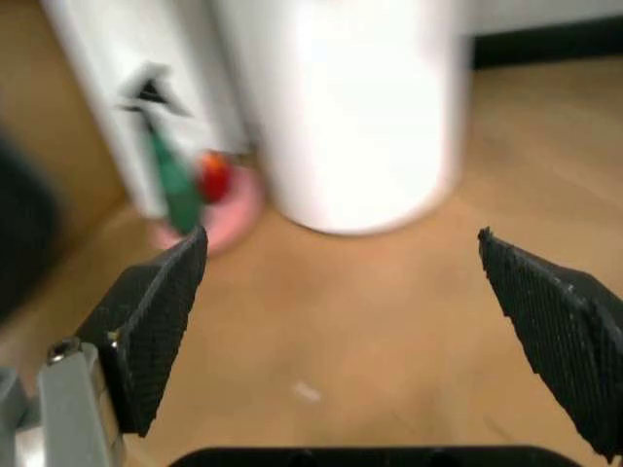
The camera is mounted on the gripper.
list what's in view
Two black gripper fingers, a white rounded object, a pink dish, a green item with a dark top, a red item and a brown surface.
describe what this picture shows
A blurry wrist-cam view between two black ribbed gripper fingers, looking at a light brown surface with a large white rounded object and, to its left, a small pink dish with green and red items on or by it.
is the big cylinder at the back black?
No, the big cylinder-like object at the back is white.
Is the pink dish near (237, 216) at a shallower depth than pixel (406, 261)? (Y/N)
N
